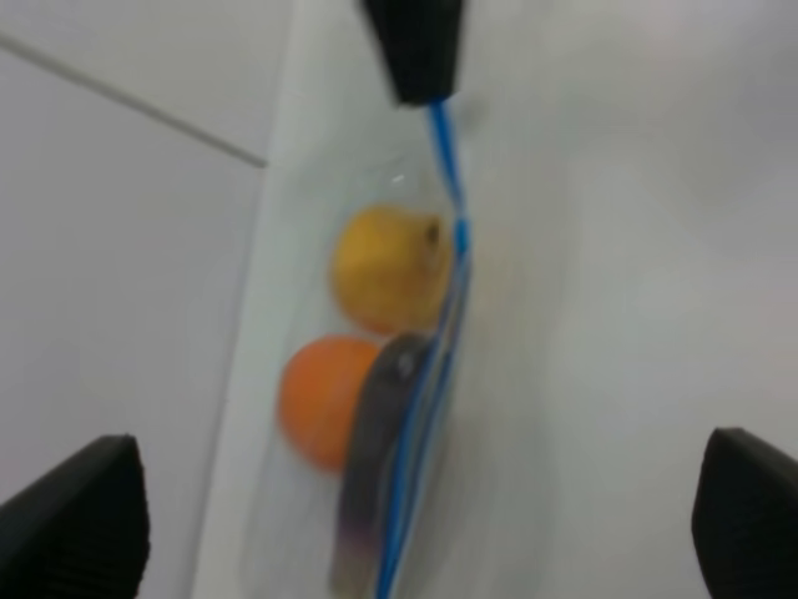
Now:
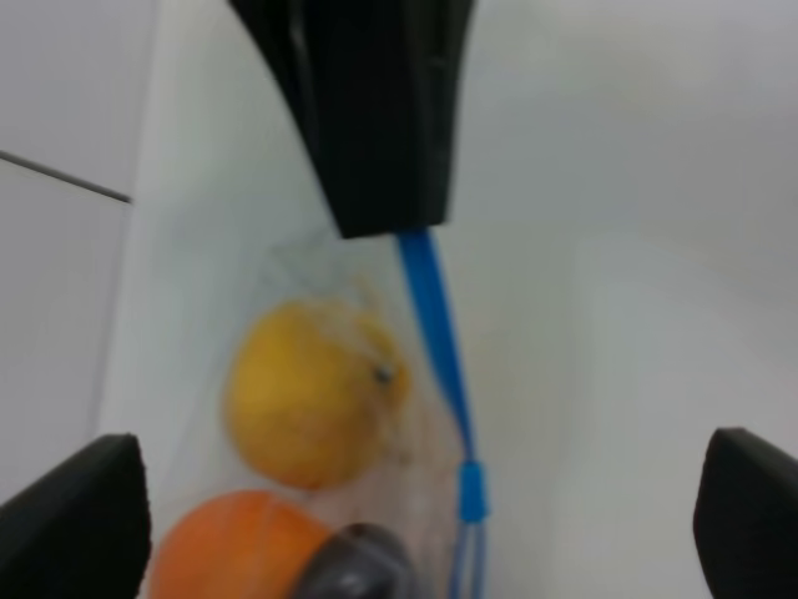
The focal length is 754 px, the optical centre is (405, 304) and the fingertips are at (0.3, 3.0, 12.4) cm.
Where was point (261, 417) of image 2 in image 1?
[353, 272]
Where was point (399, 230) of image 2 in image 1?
[432, 100]
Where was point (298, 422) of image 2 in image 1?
[376, 275]
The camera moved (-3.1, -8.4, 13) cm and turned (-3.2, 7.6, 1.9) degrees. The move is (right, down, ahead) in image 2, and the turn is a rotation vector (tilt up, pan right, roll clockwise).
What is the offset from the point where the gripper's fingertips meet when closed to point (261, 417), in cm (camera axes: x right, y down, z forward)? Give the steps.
In image 1: (353, 272)
Lens distortion: small
Corrected for the turn = (353, 272) rotated by (3.2, -7.6, -1.9) degrees = (249, 232)
Disparity in y = 232 − 417 = -185 px
Pixels from centre = 232 − 304 = -72 px
Depth = (focal length × move down − pixels from centre × move ahead) ÷ disparity = (754 × (-8.4) − (-72) × 13) ÷ (-185) = (-6333.6 − (-936)) ÷ (-185) = -5397.6 ÷ (-185) = 29.2 cm
Right of the camera = (x − centre x) × depth ÷ focal length = (261 − 405) × 29.2 ÷ 754 = -5.6 cm
Down from the camera = (y − centre y) × depth ÷ focal length = (417 − 304) × 29.2 ÷ 754 = 4.4 cm
From the fingertips = (right, down, depth) − fingertips = (-5.6, 4.4, 29.2) − (0.3, 3.0, 12.4) = (-5.9, 1.4, 16.8) cm
Would closing now pinch that exact spot? no
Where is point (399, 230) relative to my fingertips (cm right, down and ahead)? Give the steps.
In image 1: (432, 100)
Lens distortion: small
Corrected for the turn = (432, 100) rotated by (3.2, -7.6, -1.9) degrees = (324, 54)
Disparity in y = 54 − 230 = -176 px
Pixels from centre = 54 − 304 = -250 px
Depth = (focal length × move down − pixels from centre × move ahead) ÷ disparity = (754 × (-8.4) − (-250) × 13) ÷ (-176) = (-6333.6 − (-3250)) ÷ (-176) = -3083.6 ÷ (-176) = 17.5 cm
Right of the camera = (x − centre x) × depth ÷ focal length = (399 − 405) × 17.5 ÷ 754 = -0.1 cm
Down from the camera = (y − centre y) × depth ÷ focal length = (230 − 304) × 17.5 ÷ 754 = -1.7 cm
From the fingertips = (right, down, depth) − fingertips = (-0.1, -1.7, 17.5) − (0.3, 3.0, 12.4) = (-0.4, -4.7, 5.1) cm
Would closing now pinch that exact spot? no
